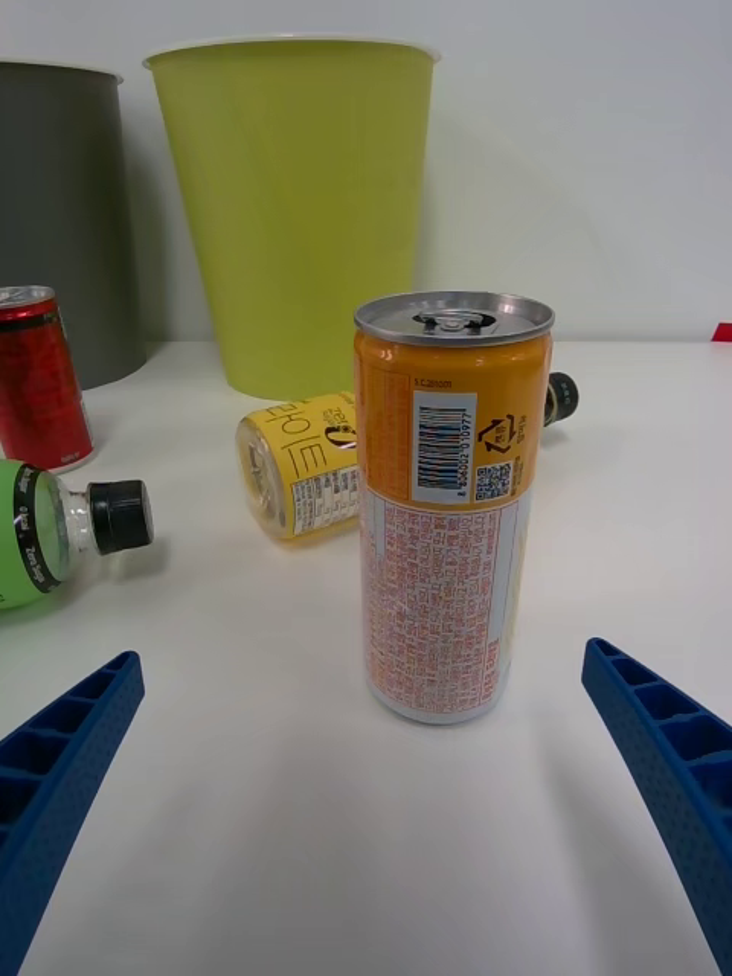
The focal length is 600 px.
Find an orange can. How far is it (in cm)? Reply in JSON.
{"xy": [450, 415], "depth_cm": 14.3}
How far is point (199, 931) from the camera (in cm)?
15.1
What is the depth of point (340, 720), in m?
0.21
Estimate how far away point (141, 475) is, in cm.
36.8
